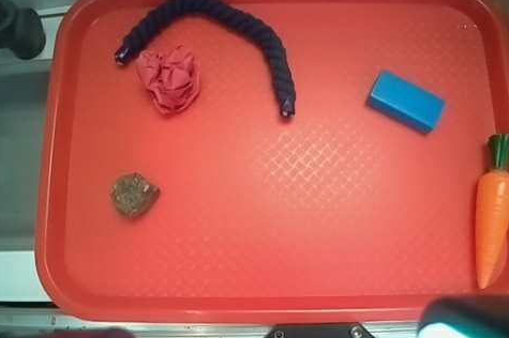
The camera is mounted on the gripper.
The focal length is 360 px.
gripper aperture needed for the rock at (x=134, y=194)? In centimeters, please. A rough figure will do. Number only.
3
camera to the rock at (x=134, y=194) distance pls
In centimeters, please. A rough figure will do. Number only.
27
